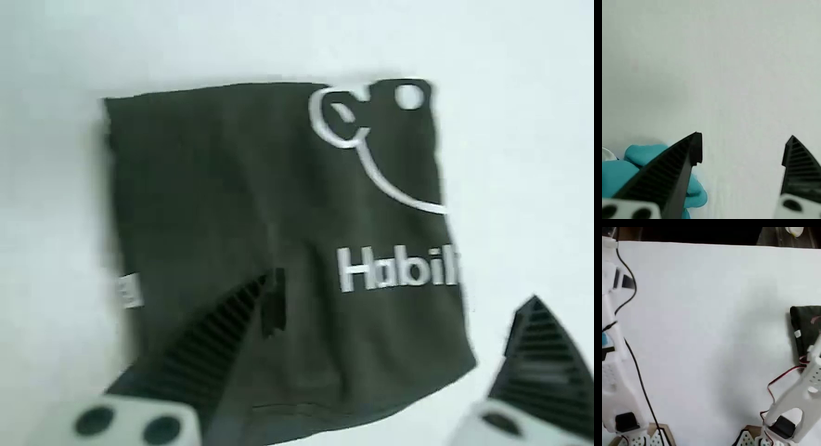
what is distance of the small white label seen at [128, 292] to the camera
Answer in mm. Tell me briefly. Approximately 192 mm.
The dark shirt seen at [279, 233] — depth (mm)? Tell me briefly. I'd estimate 197 mm.
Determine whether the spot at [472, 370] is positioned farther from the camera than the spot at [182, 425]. Yes
